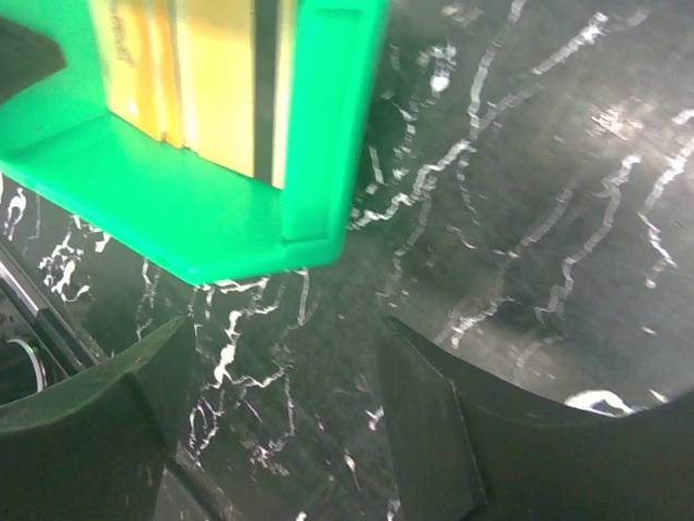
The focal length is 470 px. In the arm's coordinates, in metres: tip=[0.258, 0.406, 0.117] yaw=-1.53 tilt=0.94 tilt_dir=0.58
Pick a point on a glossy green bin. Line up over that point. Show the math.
Glossy green bin: at (219, 227)
Where the gripper would land: (386, 283)
Offset right in the picture ~ -0.053 m
Offset up in the picture ~ 0.028 m
Picture right, in the arm's axes = (cos(yaw), sin(yaw)) = (cos(-1.53), sin(-1.53)) = (0.041, -0.999)
Picture up, in the arm's axes = (-sin(yaw), cos(yaw)) = (0.999, 0.041)
Move = offset right * picture right + offset up * picture up = -0.053 * (0.041, -0.999) + 0.028 * (0.999, 0.041) = (0.026, 0.054) m
New position = tip + move = (0.258, 0.406) + (0.026, 0.054) = (0.284, 0.460) m
Distance to move = sqrt(0.026**2 + 0.054**2) = 0.060 m
Lined up to begin with (within 0.02 m)? 0.060 >= 0.02, so no
